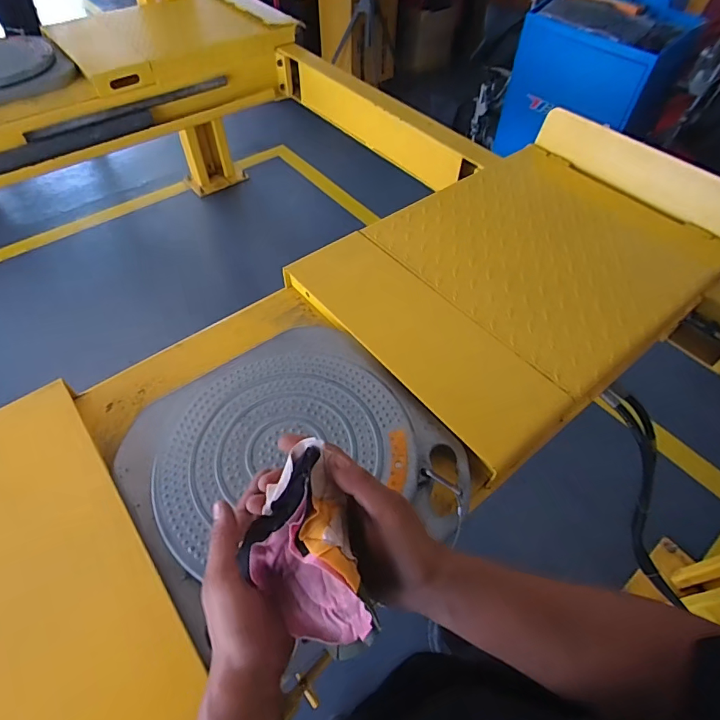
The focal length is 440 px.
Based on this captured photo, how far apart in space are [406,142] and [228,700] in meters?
1.301

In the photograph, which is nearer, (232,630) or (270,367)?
(232,630)

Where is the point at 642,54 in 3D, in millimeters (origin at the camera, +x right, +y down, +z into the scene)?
(978, -1056, 1527)

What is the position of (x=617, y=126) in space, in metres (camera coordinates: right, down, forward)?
(1.000, -0.907, 1.712)

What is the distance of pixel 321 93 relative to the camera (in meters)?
1.431

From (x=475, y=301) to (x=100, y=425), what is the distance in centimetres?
61.3

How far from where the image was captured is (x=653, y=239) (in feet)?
2.638

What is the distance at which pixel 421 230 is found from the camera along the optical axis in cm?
84.0

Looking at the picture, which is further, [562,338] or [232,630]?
[562,338]

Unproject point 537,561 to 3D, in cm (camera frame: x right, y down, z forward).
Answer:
(64.0, 72.3, 158.9)

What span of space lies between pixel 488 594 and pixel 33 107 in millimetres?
1594

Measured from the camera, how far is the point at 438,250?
80.7cm

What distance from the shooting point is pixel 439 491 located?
590mm

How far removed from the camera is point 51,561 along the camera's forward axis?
483 mm

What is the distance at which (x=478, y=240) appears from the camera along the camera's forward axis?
0.824m

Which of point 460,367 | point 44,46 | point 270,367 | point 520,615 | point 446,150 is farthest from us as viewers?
point 44,46

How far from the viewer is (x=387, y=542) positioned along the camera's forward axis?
1.045ft

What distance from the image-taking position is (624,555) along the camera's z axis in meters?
1.419

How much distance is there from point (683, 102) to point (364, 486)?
2.129 m

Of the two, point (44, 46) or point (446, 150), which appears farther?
point (44, 46)

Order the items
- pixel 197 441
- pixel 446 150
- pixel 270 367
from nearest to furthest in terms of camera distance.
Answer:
pixel 197 441, pixel 270 367, pixel 446 150

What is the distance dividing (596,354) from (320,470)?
520 mm

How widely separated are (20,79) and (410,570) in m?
1.665
